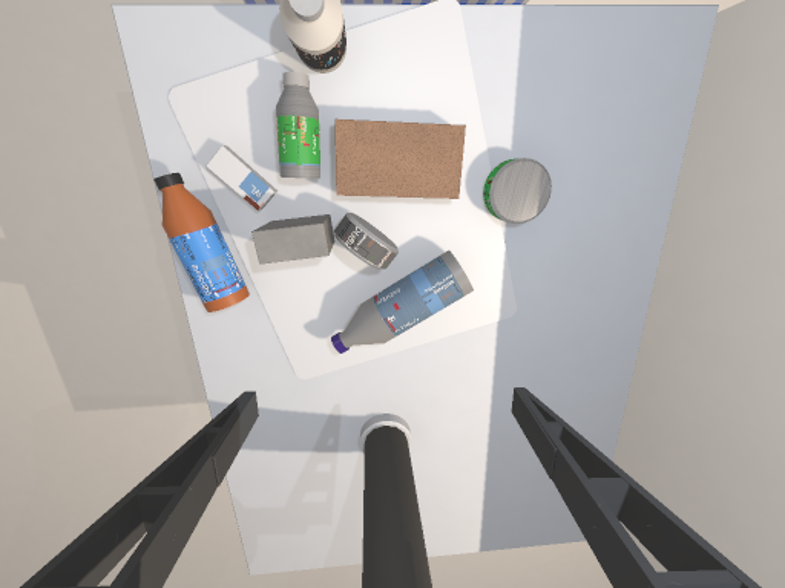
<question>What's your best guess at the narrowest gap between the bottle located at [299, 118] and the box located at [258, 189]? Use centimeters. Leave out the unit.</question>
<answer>2.1</answer>
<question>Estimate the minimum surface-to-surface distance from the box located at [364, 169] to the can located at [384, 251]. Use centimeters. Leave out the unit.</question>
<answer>2.1</answer>
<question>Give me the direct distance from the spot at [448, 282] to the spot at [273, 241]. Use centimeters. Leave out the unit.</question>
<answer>22.5</answer>
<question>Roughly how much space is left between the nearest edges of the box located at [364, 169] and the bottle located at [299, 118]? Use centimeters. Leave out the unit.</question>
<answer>2.0</answer>
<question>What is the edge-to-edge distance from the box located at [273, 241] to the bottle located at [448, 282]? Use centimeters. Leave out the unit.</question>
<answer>9.2</answer>
